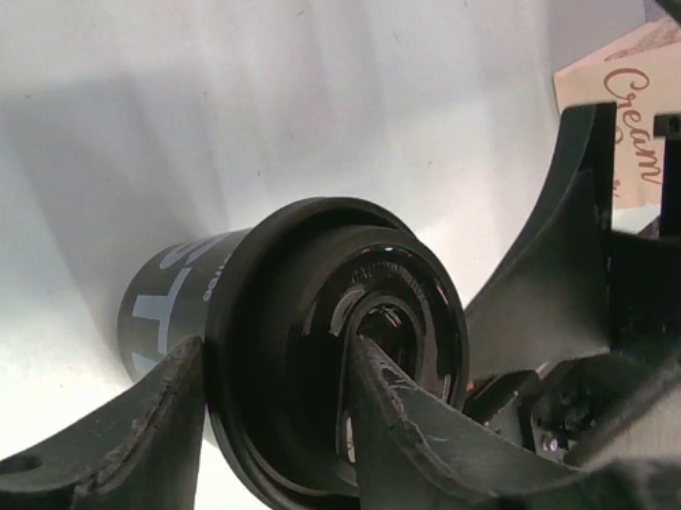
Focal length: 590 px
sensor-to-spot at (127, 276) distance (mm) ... 216
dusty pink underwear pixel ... not in this picture
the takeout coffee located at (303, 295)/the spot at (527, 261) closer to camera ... takeout coffee located at (303, 295)
